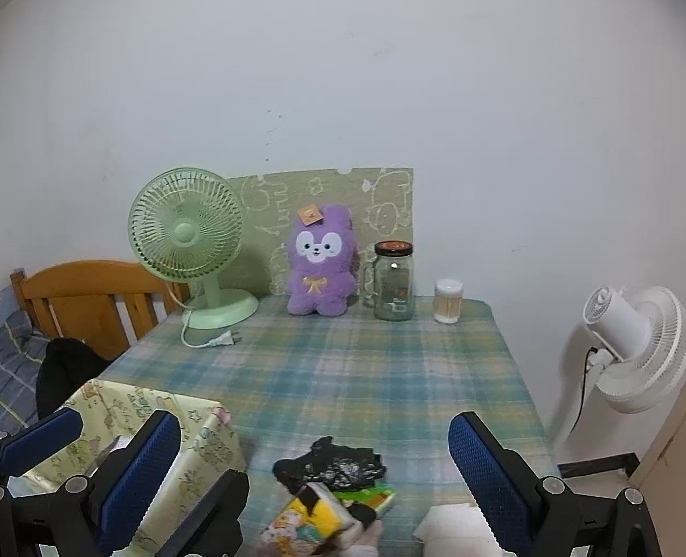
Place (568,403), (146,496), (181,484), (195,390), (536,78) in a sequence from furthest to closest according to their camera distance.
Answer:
(568,403) > (536,78) > (195,390) > (181,484) > (146,496)

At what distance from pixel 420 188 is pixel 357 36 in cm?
35.1

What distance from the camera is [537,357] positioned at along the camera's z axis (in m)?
0.73

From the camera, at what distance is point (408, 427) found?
362 millimetres

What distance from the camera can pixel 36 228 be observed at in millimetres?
798

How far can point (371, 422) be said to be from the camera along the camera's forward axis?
37.5 centimetres

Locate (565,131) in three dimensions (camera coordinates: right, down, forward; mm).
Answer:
(484, -334, 549)

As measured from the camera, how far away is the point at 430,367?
0.48m

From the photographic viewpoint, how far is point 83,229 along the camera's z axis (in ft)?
2.54

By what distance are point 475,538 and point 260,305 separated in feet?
2.03

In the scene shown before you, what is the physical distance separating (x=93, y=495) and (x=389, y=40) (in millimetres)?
750

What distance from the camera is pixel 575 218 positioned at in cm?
60.8

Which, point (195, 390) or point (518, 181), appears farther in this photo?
point (518, 181)

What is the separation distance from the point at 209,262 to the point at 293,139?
0.31 metres

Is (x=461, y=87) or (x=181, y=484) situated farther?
(x=461, y=87)

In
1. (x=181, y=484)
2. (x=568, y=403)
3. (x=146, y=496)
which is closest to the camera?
(x=146, y=496)

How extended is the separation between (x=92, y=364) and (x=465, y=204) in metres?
1.08

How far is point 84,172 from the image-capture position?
71.1 cm

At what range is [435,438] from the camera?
34.1 cm

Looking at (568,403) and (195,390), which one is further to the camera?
(568,403)

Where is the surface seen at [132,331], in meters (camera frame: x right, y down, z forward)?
(-0.642, 0.146, 0.862)

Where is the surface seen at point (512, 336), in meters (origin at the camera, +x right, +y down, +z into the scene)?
(0.413, 0.128, 0.720)

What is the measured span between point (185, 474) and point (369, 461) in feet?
0.52
